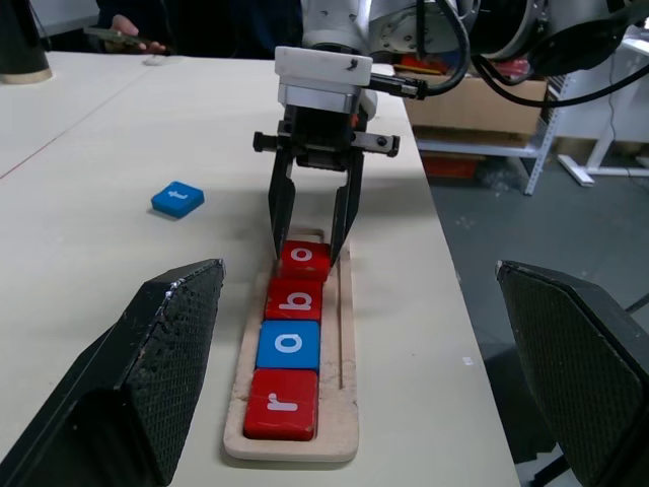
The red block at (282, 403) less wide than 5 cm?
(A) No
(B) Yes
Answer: (B)
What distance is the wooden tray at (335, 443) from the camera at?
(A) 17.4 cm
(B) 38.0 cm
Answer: (A)
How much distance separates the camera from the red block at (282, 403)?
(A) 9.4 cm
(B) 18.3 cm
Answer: (B)
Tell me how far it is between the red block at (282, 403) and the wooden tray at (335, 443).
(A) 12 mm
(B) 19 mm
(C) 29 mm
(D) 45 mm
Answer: (C)
